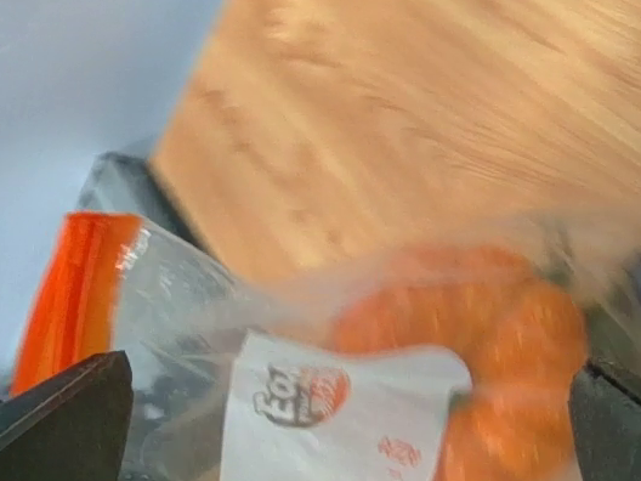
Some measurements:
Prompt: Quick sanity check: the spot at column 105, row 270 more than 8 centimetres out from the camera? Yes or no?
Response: yes

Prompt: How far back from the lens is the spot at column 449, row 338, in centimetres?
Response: Roughly 19.8 centimetres.

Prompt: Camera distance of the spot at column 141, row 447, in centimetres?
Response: I'd estimate 19.4 centimetres.

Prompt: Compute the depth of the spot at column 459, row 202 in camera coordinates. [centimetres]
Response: It's about 41.9 centimetres away.

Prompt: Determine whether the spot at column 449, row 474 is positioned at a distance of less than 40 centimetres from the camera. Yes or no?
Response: yes

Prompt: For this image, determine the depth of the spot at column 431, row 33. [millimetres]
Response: 446 millimetres from the camera.

